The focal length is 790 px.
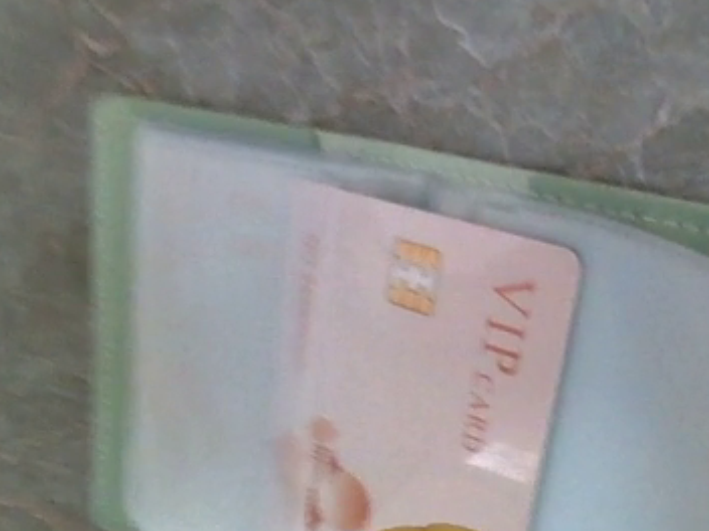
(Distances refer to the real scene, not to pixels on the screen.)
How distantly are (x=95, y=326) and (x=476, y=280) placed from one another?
4.41 inches

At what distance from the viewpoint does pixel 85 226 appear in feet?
0.648

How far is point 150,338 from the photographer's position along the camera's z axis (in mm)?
176

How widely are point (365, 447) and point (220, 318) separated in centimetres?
4.1

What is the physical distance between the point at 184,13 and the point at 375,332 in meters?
0.081

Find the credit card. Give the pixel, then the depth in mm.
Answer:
[428,363], 129 mm

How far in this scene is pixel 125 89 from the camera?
181mm

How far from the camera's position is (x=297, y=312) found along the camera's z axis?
0.146 m

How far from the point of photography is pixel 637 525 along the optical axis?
108mm

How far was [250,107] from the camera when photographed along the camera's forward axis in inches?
6.28

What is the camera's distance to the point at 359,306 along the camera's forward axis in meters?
0.137

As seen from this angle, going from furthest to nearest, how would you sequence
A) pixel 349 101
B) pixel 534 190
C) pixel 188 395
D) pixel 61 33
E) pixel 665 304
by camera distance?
pixel 61 33, pixel 188 395, pixel 349 101, pixel 534 190, pixel 665 304

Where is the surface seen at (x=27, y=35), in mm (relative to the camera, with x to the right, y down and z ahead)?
(-80, -57, 201)

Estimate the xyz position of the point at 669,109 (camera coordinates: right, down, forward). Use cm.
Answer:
(4.6, -2.3, 11.0)

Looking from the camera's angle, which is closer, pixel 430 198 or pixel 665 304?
pixel 665 304

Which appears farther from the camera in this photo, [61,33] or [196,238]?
[61,33]

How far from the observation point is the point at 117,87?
183 mm
